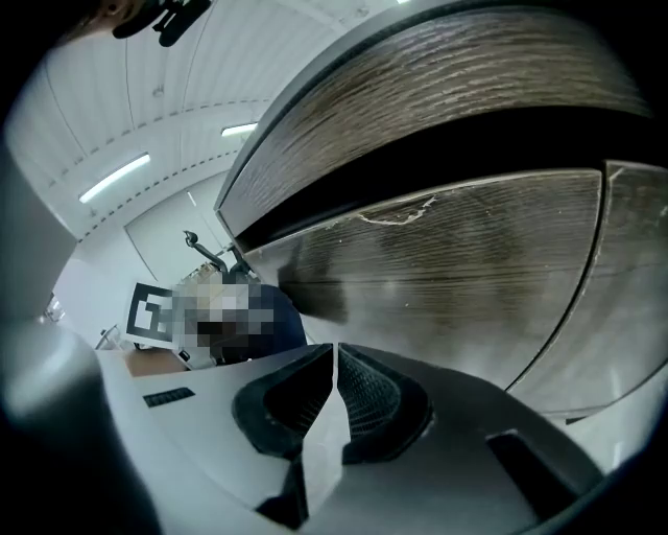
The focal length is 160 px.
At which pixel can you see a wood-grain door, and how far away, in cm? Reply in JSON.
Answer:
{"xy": [470, 261], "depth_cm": 7.8}

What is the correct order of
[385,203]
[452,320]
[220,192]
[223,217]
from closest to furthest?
[385,203], [452,320], [220,192], [223,217]

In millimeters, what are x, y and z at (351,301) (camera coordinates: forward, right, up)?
(164, 18, -35)

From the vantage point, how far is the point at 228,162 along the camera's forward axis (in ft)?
10.867

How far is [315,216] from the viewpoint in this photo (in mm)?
127

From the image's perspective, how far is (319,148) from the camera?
82 mm

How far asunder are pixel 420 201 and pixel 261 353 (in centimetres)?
24.6

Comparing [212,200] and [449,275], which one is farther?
[212,200]

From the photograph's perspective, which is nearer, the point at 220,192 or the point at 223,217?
the point at 220,192

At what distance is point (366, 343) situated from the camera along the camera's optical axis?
0.681 feet

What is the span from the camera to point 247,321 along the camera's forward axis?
0.592 feet

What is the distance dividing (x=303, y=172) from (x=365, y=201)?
0.155ft

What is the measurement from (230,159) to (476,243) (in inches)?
205.83

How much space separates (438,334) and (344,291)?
3.98 inches

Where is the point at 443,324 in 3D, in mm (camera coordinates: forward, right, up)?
(117, 94, -49)

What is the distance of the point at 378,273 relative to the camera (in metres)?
0.122

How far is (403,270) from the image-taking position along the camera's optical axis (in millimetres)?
108

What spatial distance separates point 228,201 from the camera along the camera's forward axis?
0.577 feet
